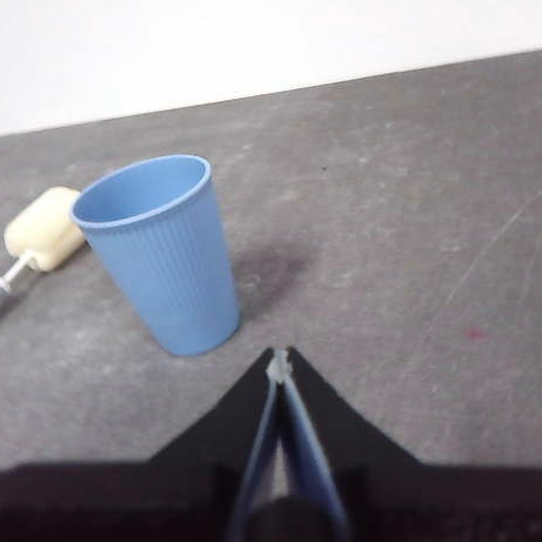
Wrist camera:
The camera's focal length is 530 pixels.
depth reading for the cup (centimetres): 26.3
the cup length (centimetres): 12.0
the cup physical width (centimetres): 6.6
